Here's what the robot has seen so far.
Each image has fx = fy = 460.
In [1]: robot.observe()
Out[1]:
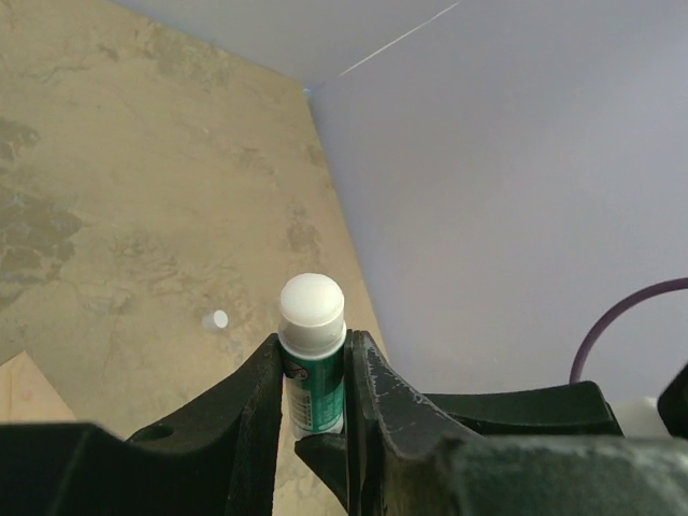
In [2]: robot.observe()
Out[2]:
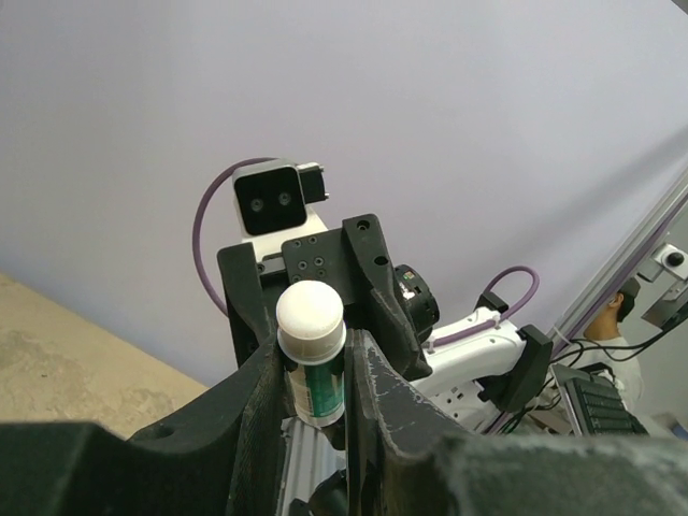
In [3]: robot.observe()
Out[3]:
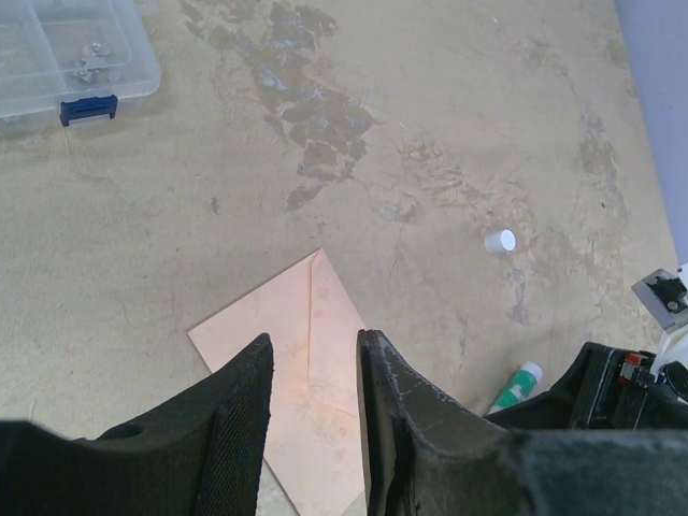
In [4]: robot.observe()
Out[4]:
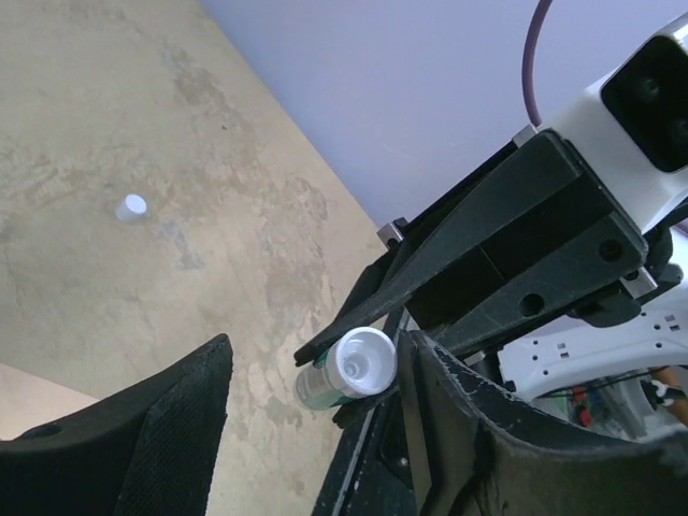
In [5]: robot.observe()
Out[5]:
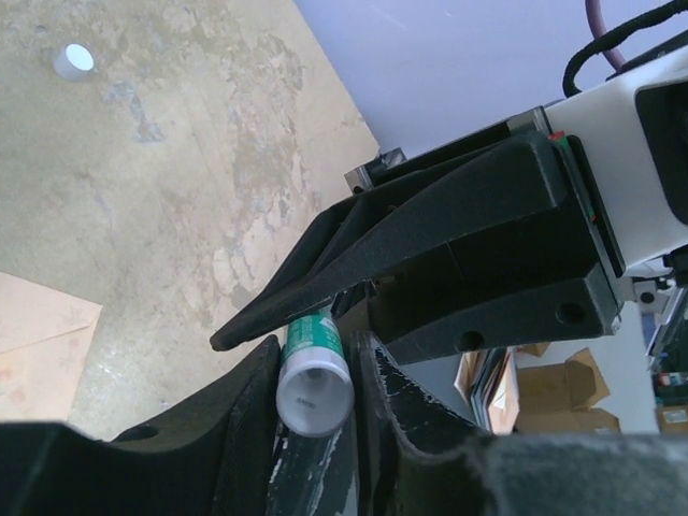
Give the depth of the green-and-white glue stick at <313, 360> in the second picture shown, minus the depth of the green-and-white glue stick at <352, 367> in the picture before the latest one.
-2.2cm
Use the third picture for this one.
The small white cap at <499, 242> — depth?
41.9cm
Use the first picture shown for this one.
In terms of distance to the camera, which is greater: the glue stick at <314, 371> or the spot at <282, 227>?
the spot at <282, 227>
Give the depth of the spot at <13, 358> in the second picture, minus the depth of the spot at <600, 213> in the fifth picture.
47.7cm
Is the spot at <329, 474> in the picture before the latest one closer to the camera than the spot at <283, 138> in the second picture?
yes
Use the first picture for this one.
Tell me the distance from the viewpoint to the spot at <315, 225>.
75.2cm
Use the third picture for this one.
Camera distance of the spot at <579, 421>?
28.4cm
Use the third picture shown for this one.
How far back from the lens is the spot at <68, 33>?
24.0cm
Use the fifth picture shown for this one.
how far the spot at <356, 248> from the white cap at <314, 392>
5.3cm
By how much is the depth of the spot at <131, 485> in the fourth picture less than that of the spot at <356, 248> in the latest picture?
7.8cm
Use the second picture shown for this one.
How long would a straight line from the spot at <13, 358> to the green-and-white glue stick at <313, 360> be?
67.4cm
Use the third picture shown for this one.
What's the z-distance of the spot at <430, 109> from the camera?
42.5cm
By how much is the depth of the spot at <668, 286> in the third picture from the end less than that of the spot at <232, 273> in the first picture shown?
26.5cm
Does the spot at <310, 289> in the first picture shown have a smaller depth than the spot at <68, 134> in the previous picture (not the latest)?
yes
